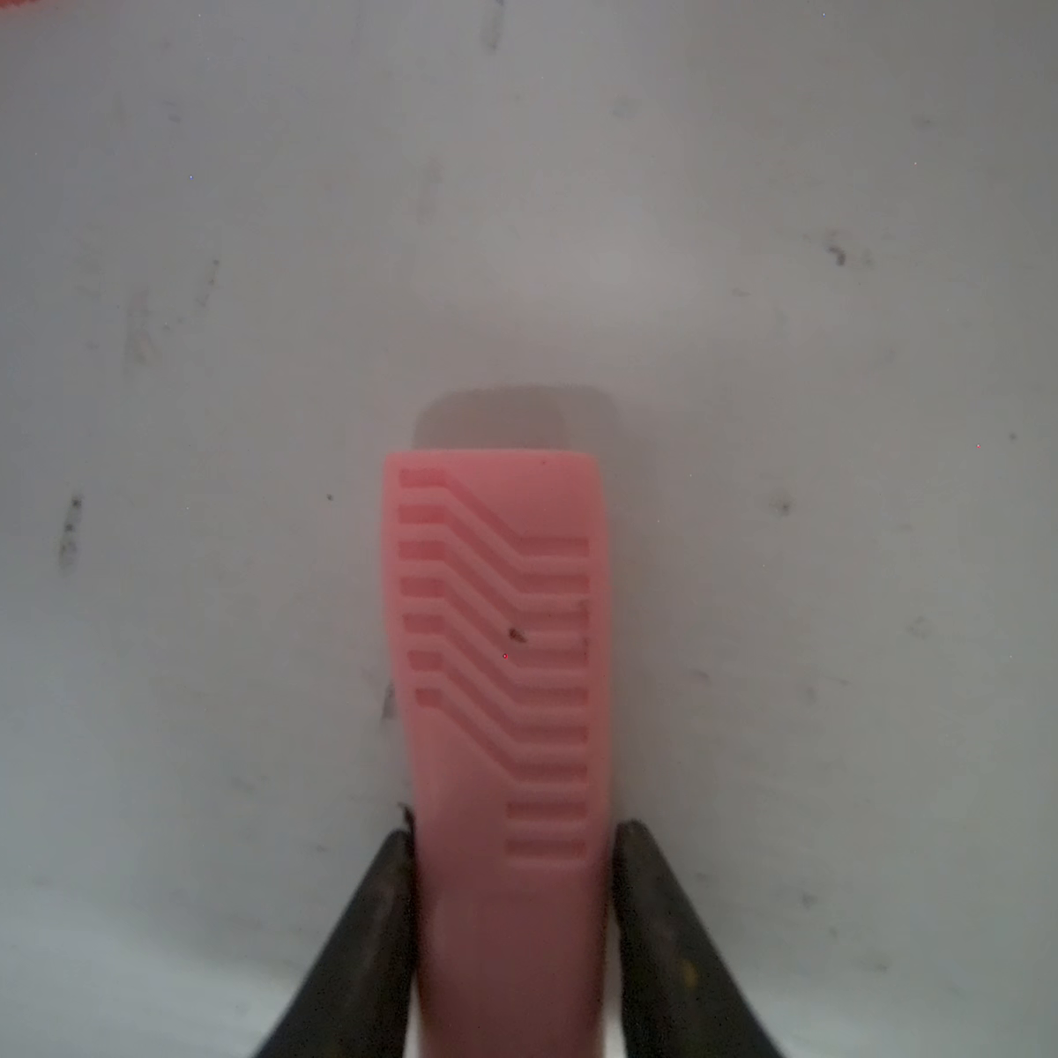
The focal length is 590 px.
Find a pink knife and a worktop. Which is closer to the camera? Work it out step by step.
Pink knife: at (495, 641), depth ~ 8.3 cm
Worktop: at (36, 460), depth ~ 10.3 cm
Compare the depths: 8.3 < 10.3
Closer to the camera: pink knife
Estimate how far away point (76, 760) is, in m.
0.100
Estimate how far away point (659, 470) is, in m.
0.100
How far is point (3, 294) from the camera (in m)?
0.104
